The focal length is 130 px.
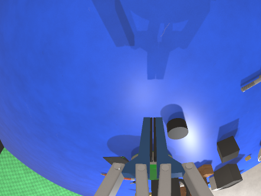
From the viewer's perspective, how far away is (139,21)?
0.098m

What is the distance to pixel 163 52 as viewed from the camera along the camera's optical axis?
11.2 centimetres

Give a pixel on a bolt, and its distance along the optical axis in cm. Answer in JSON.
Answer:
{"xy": [253, 82], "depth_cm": 10.6}

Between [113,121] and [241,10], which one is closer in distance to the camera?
[241,10]

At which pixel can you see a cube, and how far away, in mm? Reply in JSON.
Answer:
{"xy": [227, 149], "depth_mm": 169}

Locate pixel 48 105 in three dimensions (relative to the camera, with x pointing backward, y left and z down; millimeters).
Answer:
(-186, 140, 16)

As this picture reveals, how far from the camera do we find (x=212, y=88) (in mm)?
127

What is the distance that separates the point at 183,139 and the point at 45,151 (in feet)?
1.358

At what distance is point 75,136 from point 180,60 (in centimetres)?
22.3

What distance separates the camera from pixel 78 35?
0.370ft

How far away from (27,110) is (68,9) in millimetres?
225

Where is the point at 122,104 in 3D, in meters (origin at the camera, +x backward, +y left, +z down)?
(-0.158, 0.010, 0.008)

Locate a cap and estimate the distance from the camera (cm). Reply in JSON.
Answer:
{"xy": [177, 128], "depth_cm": 15.1}

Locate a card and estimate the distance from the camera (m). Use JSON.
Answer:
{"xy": [116, 160], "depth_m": 0.259}

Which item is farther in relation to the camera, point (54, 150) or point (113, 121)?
point (54, 150)

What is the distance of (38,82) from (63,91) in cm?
5.1

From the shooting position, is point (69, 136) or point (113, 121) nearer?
point (113, 121)

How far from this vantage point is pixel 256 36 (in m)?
0.078

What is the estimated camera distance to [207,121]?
161mm

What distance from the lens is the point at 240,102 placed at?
0.134m

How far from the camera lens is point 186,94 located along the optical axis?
0.137 metres
